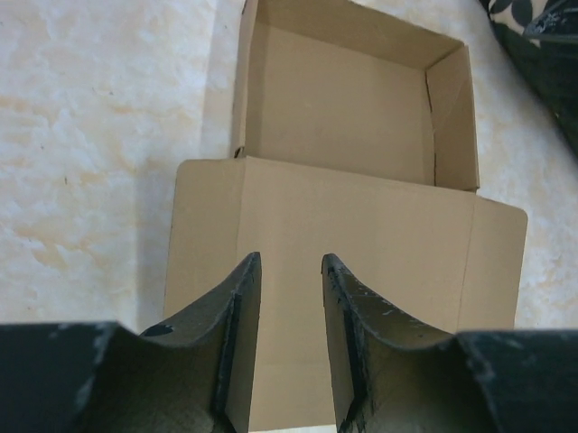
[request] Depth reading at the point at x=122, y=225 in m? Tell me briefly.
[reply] Depth: 0.308 meters.
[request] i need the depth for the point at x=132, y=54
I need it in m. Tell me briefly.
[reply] Roughly 0.341 meters.
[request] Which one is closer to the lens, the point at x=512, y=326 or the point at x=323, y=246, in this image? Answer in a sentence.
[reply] The point at x=323, y=246 sits closer.
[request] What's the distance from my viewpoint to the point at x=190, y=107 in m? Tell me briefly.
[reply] 0.350 meters, roughly.
